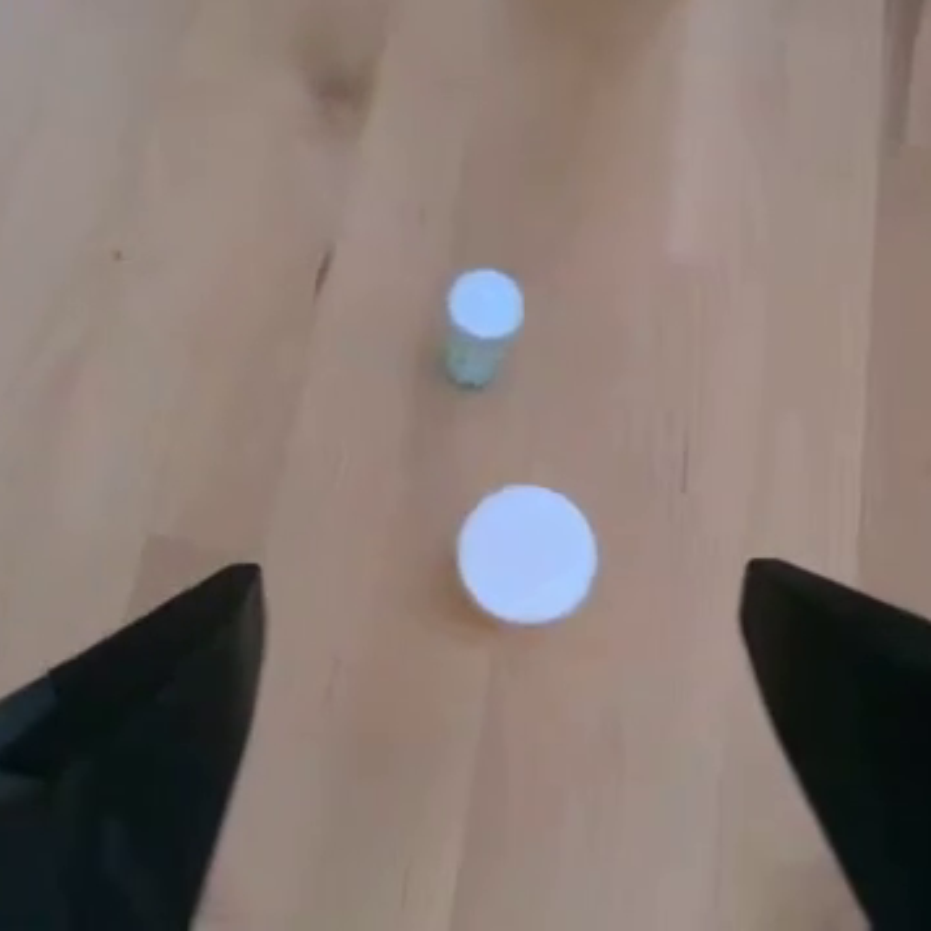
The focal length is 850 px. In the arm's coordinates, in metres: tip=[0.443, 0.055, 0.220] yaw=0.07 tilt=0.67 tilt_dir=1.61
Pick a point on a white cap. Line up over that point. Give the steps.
White cap: at (525, 538)
Going straight down, the gripper lands at: (447, 686)
Error right in the image ≈ 0.022 m
Error up in the image ≈ 0.044 m
Image right, in the arm's axes = (cos(yaw), sin(yaw)) = (cos(0.07), sin(0.07)) = (0.998, 0.070)
Image up, in the arm's axes = (-sin(yaw), cos(yaw)) = (-0.070, 0.998)
Move = error right · image right + error up · image up = 0.022 · (0.998, 0.070) + 0.044 · (-0.070, 0.998) = (0.019, 0.045) m
Goal = tip + move = (0.443, 0.055) + (0.019, 0.045) = (0.462, 0.100) m
Distance to move = √(0.019² + 0.045²) = 0.049 m
Lined up before moving (within 0.02 m)? 0.049 ≥ 0.02, so no
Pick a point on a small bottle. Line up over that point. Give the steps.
Small bottle: at (483, 301)
Going straight down, the gripper lands at: (447, 686)
Error right in the image ≈ 0.010 m
Error up in the image ≈ 0.128 m
Image right, in the arm's axes = (cos(yaw), sin(yaw)) = (cos(0.07), sin(0.07)) = (0.998, 0.070)
Image up, in the arm's axes = (-sin(yaw), cos(yaw)) = (-0.070, 0.998)
Move = error right · image right + error up · image up = 0.010 · (0.998, 0.070) + 0.128 · (-0.070, 0.998) = (0.001, 0.128) m
Goal = tip + move = (0.443, 0.055) + (0.001, 0.128) = (0.444, 0.183) m
Distance to move = √(0.001² + 0.128²) = 0.128 m
Lined up before moving (within 0.02 m)? 0.128 ≥ 0.02, so no
